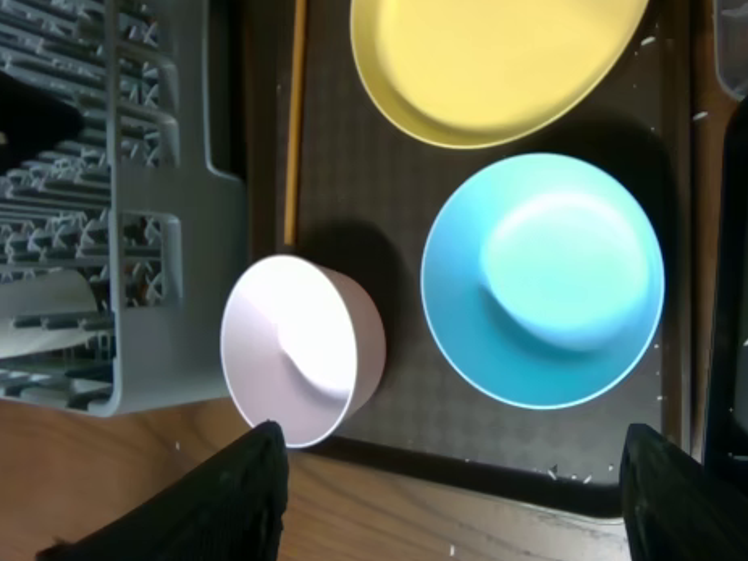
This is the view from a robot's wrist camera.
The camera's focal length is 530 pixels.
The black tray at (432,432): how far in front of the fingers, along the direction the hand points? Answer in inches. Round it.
Along the gripper's pointing direction, the black tray at (432,432) lies ahead of the fingertips by 7 inches.

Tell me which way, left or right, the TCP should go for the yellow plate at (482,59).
Relative to the gripper, the yellow plate is on the right.

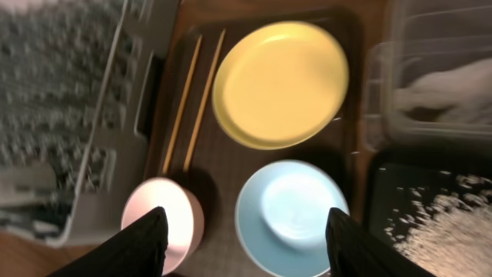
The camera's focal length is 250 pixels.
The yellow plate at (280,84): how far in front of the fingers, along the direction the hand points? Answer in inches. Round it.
Along the gripper's pointing direction, the yellow plate lies ahead of the fingertips by 11 inches.

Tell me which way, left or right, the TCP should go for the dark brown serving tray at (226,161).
Relative to the gripper, the dark brown serving tray at (226,161) is on the left.

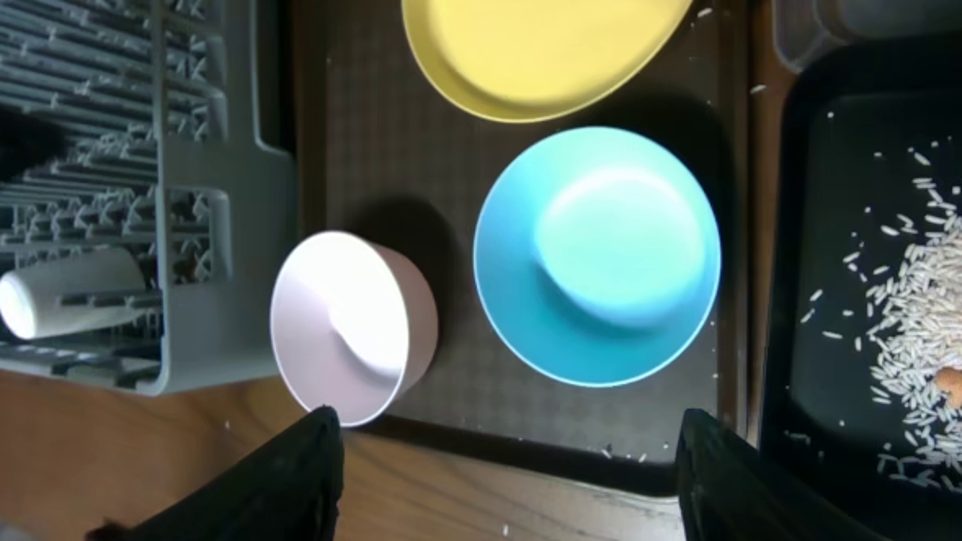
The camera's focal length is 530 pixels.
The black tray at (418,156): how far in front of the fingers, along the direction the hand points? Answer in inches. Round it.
Along the gripper's pointing direction, the black tray at (418,156) lies ahead of the fingertips by 11 inches.

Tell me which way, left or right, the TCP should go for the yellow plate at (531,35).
Relative to the gripper, the yellow plate is on the right.

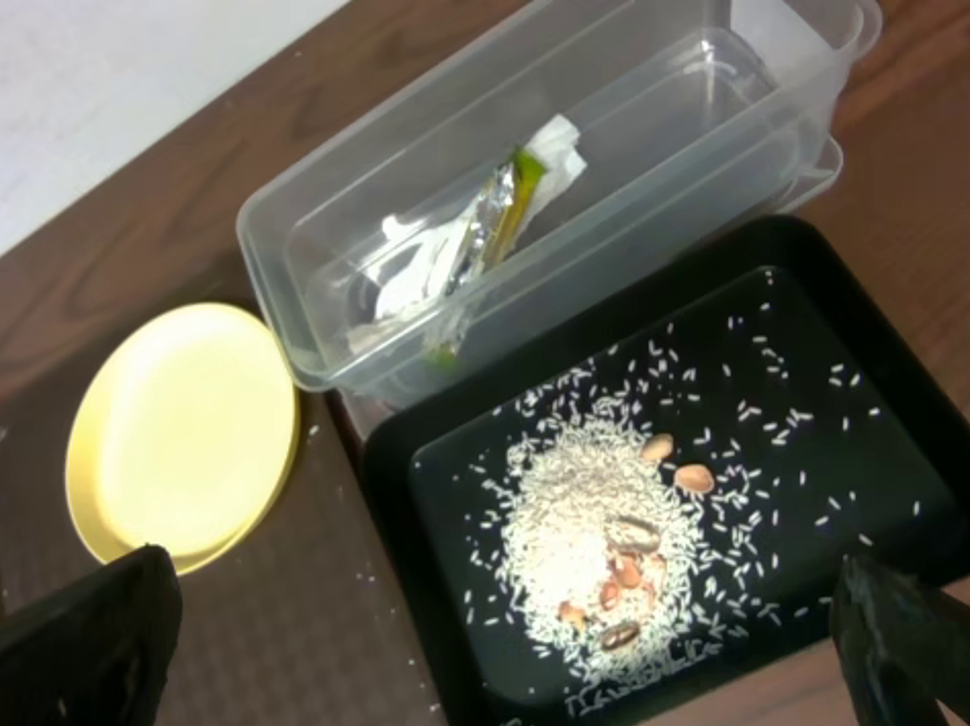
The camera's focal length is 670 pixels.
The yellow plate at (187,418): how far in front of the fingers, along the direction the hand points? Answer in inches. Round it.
Along the gripper's pointing direction, the yellow plate lies ahead of the fingertips by 13 inches.

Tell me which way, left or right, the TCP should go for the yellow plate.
Relative to the gripper, the yellow plate is on the left.

